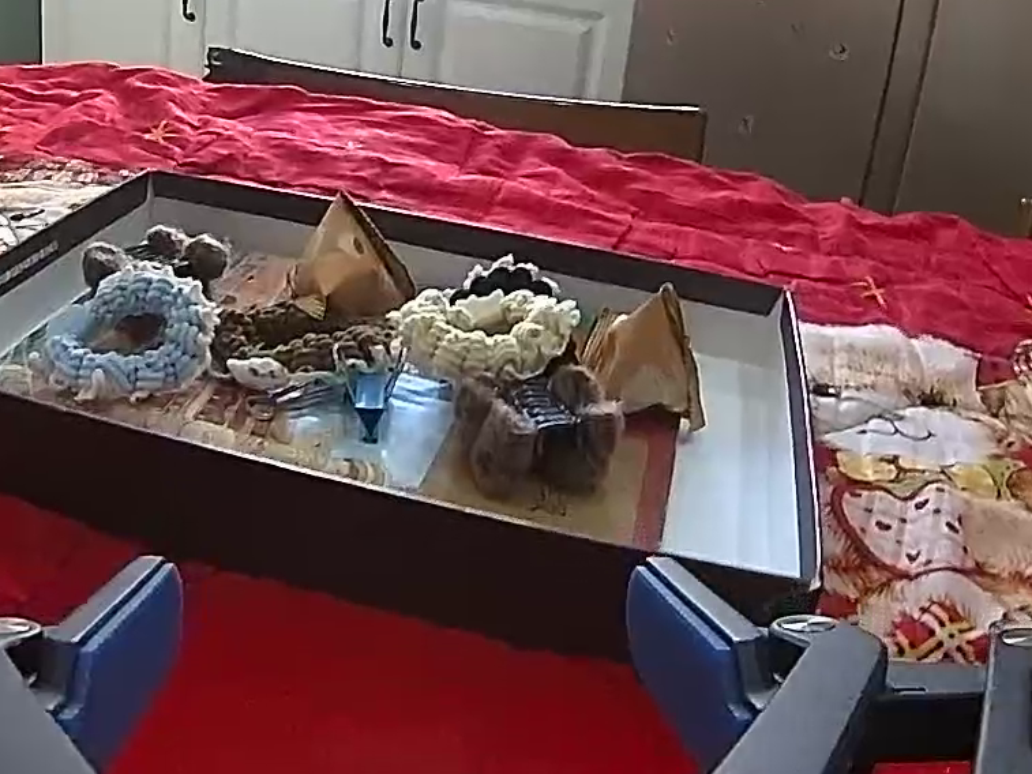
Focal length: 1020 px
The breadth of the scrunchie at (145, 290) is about 2.7 inches.
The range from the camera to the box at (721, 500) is 13.5 inches.
